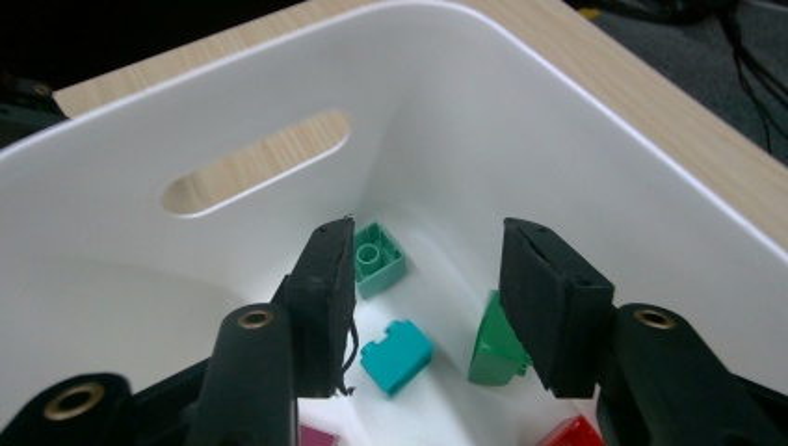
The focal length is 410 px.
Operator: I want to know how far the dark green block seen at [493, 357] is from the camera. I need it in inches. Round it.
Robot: 7in.
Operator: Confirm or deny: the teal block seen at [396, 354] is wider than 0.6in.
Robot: Yep.
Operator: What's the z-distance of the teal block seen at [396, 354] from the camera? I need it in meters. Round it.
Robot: 0.20m.
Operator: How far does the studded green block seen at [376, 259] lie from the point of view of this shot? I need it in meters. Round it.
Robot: 0.23m.
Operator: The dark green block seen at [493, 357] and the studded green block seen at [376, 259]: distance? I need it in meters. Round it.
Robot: 0.08m.
